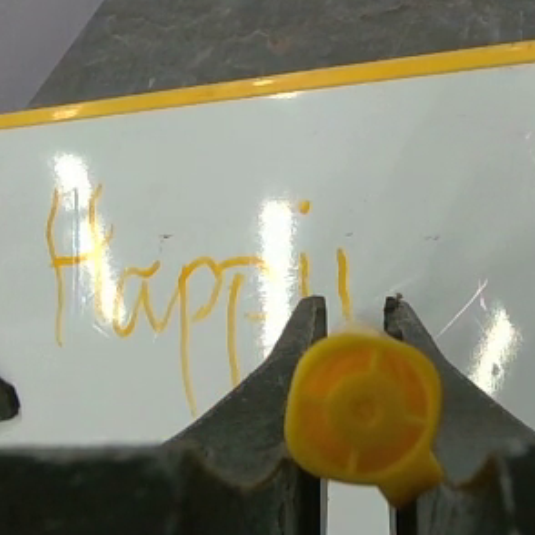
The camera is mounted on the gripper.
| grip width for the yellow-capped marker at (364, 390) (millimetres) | 17 |
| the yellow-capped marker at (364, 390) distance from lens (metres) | 0.081 |
